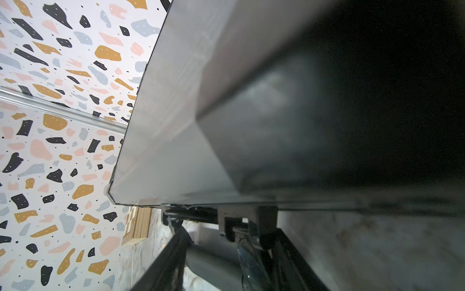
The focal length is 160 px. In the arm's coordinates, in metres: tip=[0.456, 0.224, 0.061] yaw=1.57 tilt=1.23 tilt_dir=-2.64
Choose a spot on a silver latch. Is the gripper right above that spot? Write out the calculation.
Silver latch: at (236, 224)
Going straight down, the gripper lands at: (235, 237)
Error right in the image ~ 0.001 m
Error up in the image ~ 0.007 m
Image right, in the arm's axes = (cos(yaw), sin(yaw)) = (cos(1.57), sin(1.57)) = (0.001, 1.000)
Image up, in the arm's axes = (-sin(yaw), cos(yaw)) = (-1.000, 0.001)
Move = error right * image right + error up * image up = 0.001 * (0.001, 1.000) + 0.007 * (-1.000, 0.001) = (-0.007, 0.001) m
New position = tip + move = (0.456, 0.224) + (-0.007, 0.001) = (0.449, 0.225) m
Length of the move = sqrt((-0.007)**2 + 0.001**2) = 0.007 m
Lined up (within 0.02 m)? 0.007 < 0.02, so yes
